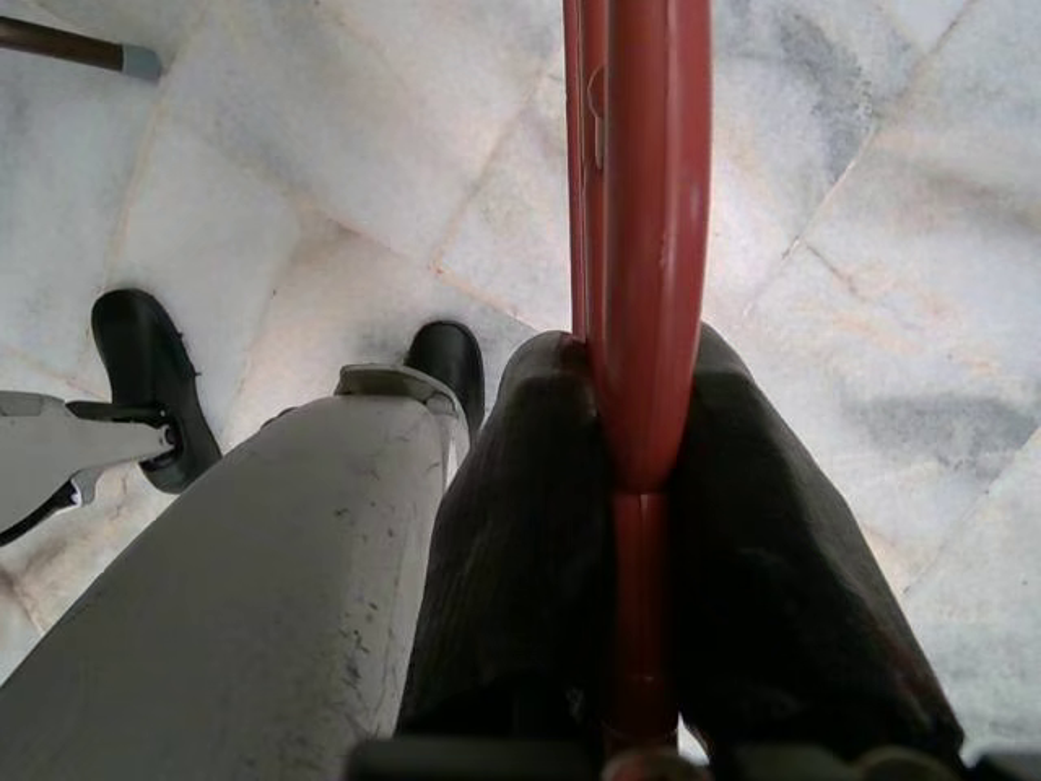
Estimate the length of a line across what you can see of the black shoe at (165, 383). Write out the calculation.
Physical size ≈ 7.7 cm
Edges: (116, 404), (194, 371)
Apparent size = √((194 − 116)² + (404 − 371)²) = 85 px
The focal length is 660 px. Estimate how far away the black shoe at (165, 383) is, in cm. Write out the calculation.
Depth = focal length × physical size ÷ apparent size = 660 × 7.7 ÷ 85 = 59.8 cm
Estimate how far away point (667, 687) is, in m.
0.065
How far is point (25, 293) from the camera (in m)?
0.601
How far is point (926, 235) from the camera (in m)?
0.640
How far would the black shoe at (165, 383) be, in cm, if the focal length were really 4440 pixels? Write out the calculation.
Depth = focal length × physical size ÷ apparent size = 4440 × 7.7 ÷ 85 = 402.2 cm
